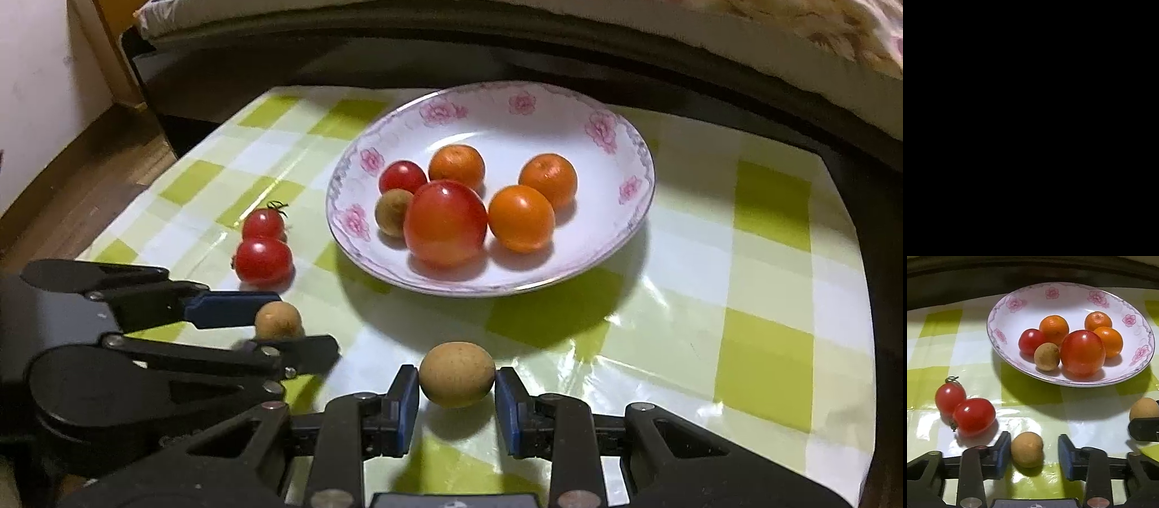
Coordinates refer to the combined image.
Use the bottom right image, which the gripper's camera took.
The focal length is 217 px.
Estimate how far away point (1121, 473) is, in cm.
8.9
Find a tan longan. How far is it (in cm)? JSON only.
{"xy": [1026, 450], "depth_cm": 14.6}
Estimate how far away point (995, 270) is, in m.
0.266
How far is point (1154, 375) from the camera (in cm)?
21.7
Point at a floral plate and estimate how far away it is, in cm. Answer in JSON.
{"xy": [1007, 303], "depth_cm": 24.4}
